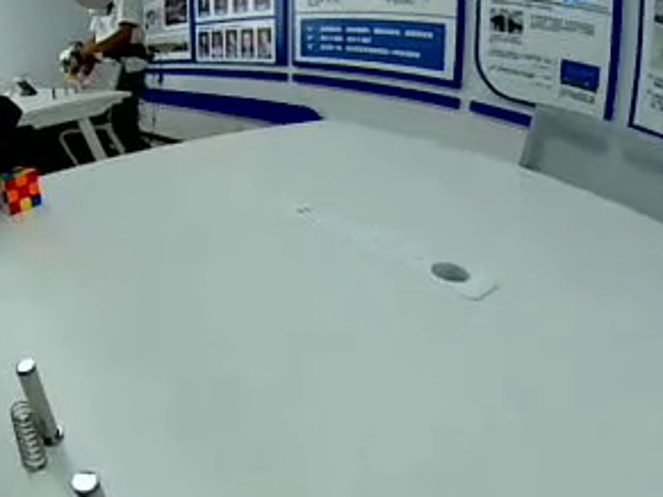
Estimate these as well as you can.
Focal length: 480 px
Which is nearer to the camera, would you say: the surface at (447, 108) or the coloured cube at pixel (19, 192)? The coloured cube at pixel (19, 192), I think.
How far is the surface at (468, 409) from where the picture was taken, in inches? Around 12 in.
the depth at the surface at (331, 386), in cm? It's roughly 31 cm from the lens.
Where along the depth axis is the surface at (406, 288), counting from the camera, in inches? Roughly 17 in.
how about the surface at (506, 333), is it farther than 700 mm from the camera no
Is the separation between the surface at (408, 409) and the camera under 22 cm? no
